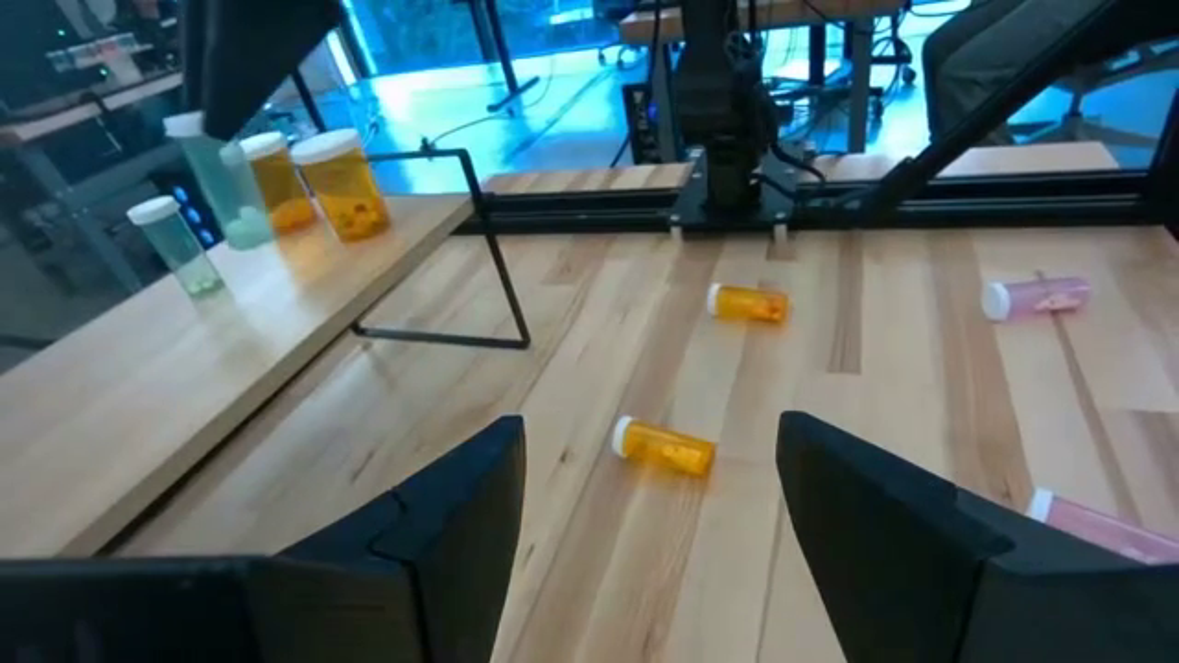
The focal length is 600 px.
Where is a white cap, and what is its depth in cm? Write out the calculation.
Position in the image: (325, 146)
Edges: (292, 158), (358, 135)
Size in pixels = √((358 − 292)² + (158 − 135)²) = 70 px
Real size ≈ 4.5 cm
Distance from the camera = focal length × real size ÷ size in pixels = 600 × 4.5 ÷ 70 = 38.6 cm
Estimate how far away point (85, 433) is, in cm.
28.7
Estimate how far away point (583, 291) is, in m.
0.59
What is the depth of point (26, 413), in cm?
31.3
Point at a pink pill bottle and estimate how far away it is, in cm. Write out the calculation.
Position in the image: (1014, 301)
Edges: (982, 302), (1089, 296)
Size in pixels = √((1089 − 982)² + (302 − 296)²) = 107 px
Real size ≈ 7.6 cm
Distance from the camera = focal length × real size ÷ size in pixels = 600 × 7.6 ÷ 107 = 42.6 cm
